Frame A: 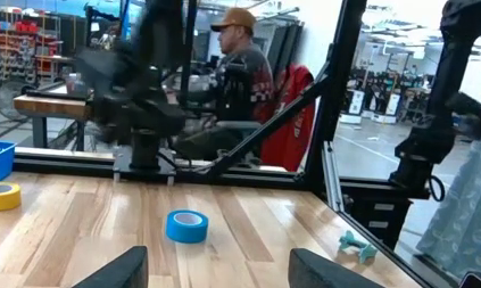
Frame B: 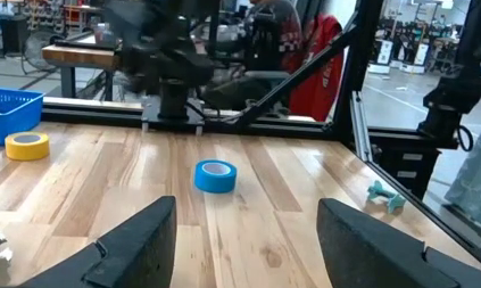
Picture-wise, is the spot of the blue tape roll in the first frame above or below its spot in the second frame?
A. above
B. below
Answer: B
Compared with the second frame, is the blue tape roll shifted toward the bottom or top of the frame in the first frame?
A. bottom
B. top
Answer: A
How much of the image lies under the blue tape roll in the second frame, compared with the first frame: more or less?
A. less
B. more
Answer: B
